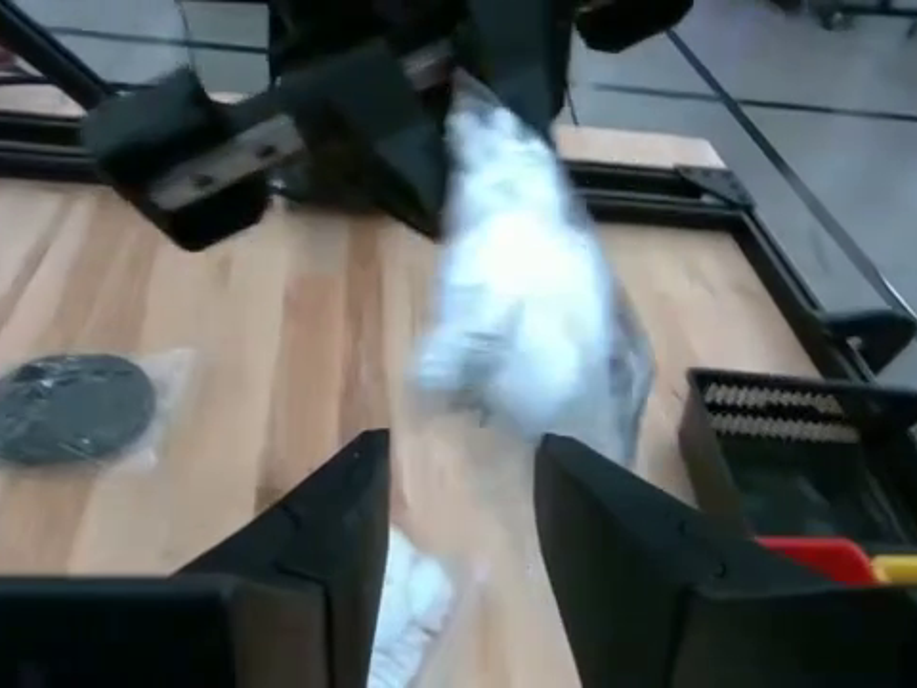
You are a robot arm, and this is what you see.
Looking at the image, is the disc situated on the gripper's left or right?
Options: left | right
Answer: left
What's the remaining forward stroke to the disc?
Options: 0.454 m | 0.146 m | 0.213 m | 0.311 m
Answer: 0.213 m
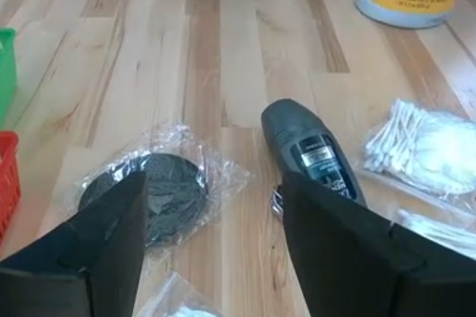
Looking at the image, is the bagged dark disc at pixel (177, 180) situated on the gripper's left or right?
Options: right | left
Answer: left
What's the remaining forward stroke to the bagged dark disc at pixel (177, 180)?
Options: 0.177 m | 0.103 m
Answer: 0.177 m
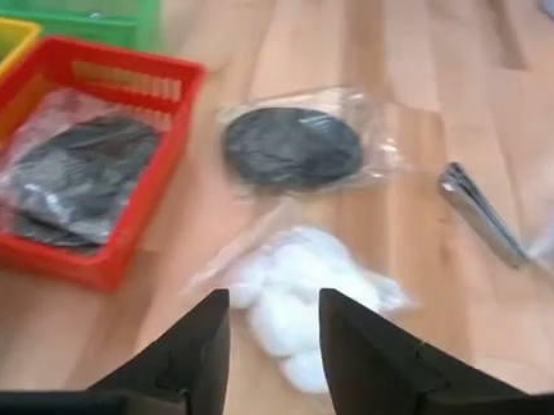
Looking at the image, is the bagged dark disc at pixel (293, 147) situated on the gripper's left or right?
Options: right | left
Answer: right
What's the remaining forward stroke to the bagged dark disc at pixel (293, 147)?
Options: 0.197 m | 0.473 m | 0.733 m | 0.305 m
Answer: 0.197 m
